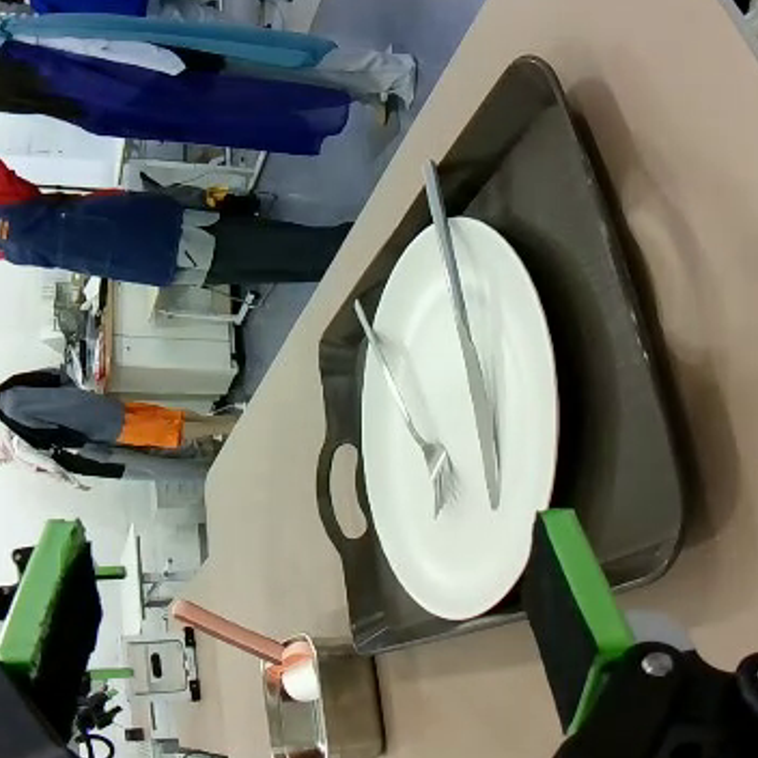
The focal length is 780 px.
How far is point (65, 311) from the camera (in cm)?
478.9
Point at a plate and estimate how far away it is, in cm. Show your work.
Location: (464, 414)
Endpoints: (458, 218), (458, 621)
Apparent span = 621 - 218 = 403 px
Physical span ≈ 25.1 cm
Distance from the camera = focal length × physical span / apparent span = 780 × 25.1 / 403 = 48.6 cm
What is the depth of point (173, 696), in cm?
249.9
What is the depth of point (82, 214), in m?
2.461
